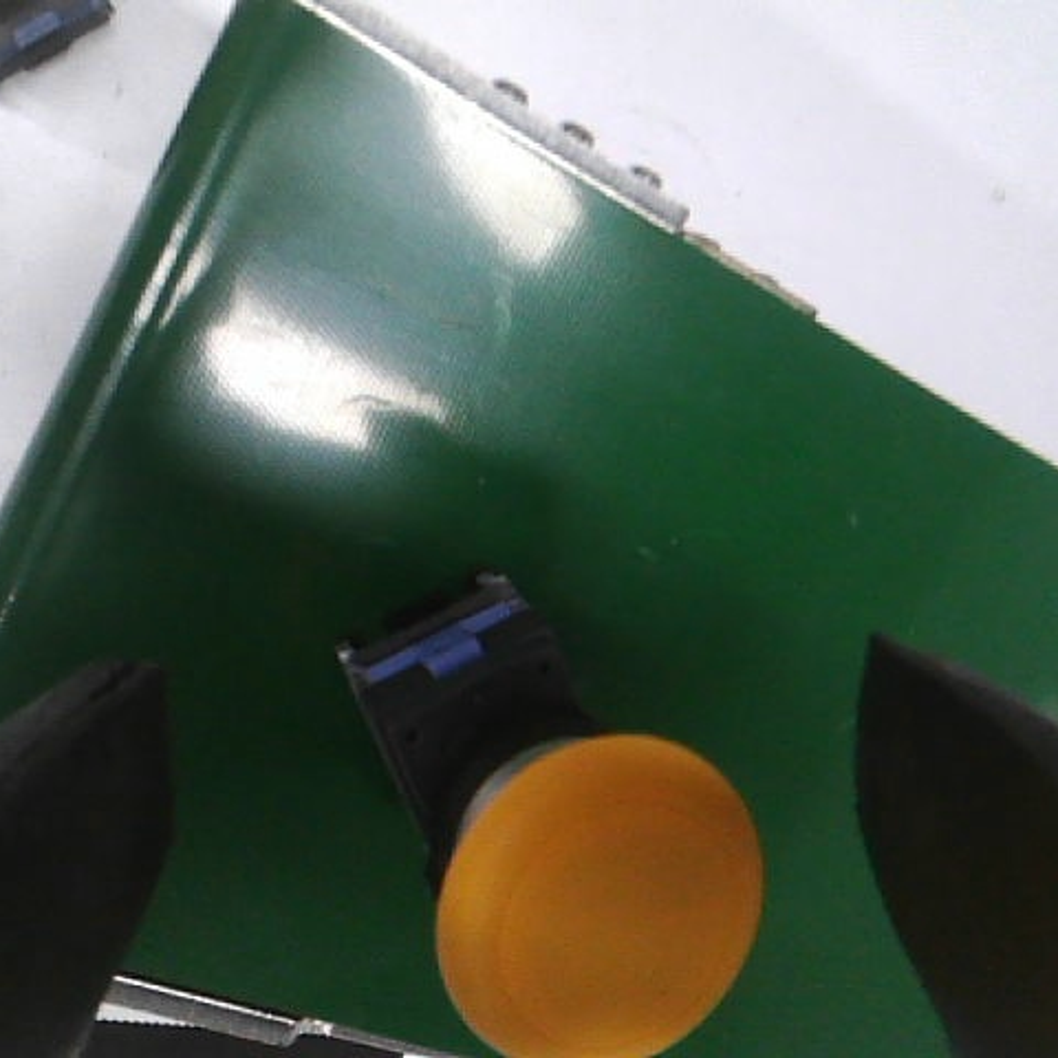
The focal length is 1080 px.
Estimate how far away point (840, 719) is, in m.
0.215
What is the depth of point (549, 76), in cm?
24.3
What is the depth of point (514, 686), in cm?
15.8
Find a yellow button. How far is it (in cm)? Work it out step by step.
Location: (602, 891)
Edge pixels: (441, 895), (761, 895)
Size in the image = 761 − 441 = 320 px
Physical size ≈ 3.8 cm
Depth = focal length × physical size ÷ size in the image = 1080 × 3.8 ÷ 320 = 12.8 cm
